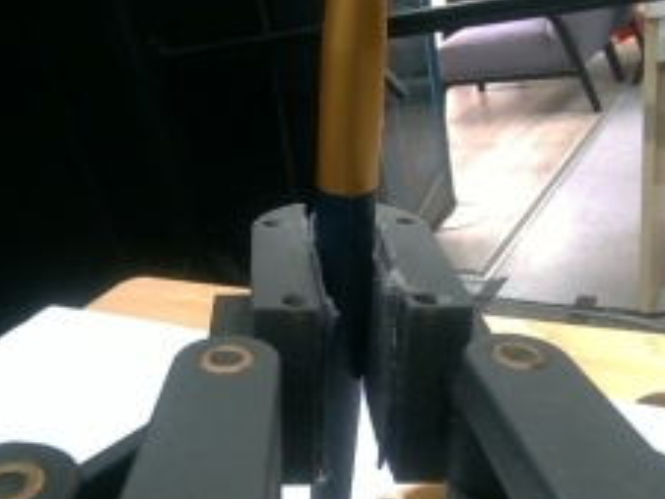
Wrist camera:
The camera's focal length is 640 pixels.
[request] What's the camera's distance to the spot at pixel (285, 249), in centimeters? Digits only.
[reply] 10.0
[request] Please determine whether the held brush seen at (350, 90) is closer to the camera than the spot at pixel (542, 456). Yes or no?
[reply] no
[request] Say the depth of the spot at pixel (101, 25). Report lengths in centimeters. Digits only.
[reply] 137.2
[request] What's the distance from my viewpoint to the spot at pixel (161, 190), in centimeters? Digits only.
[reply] 153.0
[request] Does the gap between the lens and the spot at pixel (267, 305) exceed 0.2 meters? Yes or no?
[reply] no
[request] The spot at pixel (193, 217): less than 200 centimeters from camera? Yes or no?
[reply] yes
